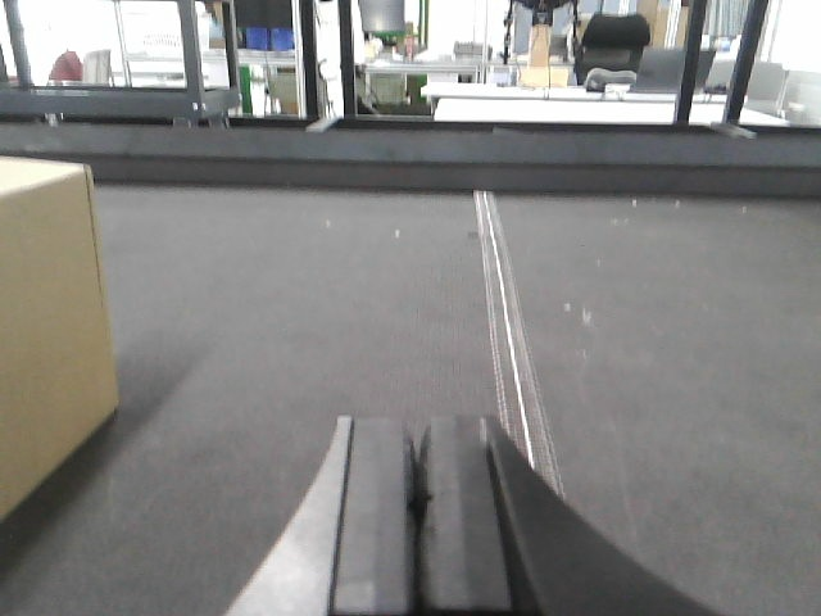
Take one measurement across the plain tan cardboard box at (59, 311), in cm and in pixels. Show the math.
Actual size ≈ 16.8 cm
Opposite edges: (59, 163), (59, 465)
Size in the image = 465 - 163 = 302 px
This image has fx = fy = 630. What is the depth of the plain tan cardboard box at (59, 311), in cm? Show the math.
Distance = focal length × actual size / size in the image = 630 × 16.8 / 302 = 35.0 cm
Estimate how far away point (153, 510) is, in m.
0.317
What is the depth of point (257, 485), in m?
0.335
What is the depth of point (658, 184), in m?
0.950
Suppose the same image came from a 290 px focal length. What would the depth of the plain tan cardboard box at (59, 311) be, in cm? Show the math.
Distance = focal length × actual size / size in the image = 290 × 16.8 / 302 = 16.1 cm
